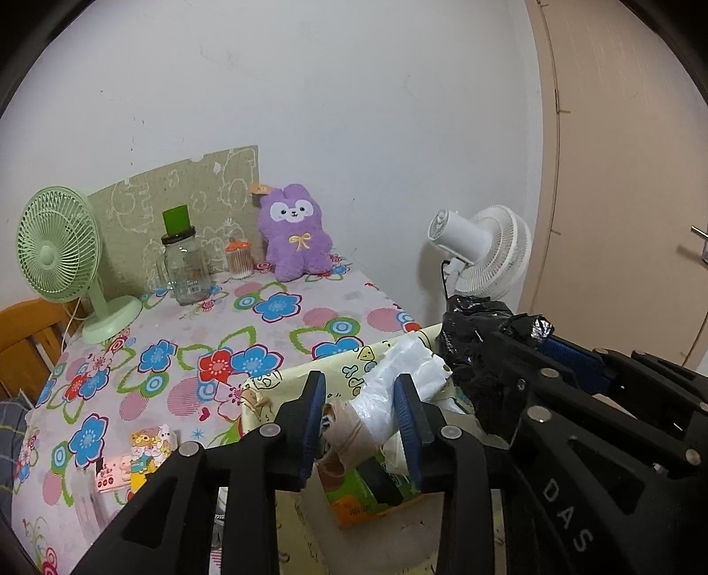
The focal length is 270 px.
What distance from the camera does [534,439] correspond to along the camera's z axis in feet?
0.16

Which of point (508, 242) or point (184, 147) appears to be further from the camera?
point (508, 242)

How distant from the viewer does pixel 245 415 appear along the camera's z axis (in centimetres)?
14.1

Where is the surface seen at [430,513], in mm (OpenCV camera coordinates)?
(56, 154, 158)

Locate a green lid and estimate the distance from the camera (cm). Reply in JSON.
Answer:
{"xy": [176, 220], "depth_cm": 39.5}

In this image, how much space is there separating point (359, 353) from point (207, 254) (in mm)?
540

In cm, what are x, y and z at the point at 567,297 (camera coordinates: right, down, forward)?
(85.4, -5.1, 86.6)

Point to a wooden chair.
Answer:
[27,336]

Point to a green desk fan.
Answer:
[58,248]

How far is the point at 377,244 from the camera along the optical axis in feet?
2.44

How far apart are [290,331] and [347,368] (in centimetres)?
21.2

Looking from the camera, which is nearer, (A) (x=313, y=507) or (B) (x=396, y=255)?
(A) (x=313, y=507)

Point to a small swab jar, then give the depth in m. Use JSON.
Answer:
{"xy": [239, 261], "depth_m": 0.529}

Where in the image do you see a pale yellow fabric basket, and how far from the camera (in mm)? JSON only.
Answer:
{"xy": [275, 381], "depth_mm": 169}

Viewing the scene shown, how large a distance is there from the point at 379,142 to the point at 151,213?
58.2cm

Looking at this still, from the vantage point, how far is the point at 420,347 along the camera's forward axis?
0.13 meters

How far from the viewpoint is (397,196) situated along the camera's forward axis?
69.6 cm

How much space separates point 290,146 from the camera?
20.83 inches

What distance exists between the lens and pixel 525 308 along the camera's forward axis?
3.612ft

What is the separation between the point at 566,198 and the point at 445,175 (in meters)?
0.54

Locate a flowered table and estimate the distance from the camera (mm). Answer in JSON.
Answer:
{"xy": [266, 327], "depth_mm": 390}

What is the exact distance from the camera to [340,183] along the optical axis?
62.1 centimetres

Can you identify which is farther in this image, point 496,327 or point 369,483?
point 369,483
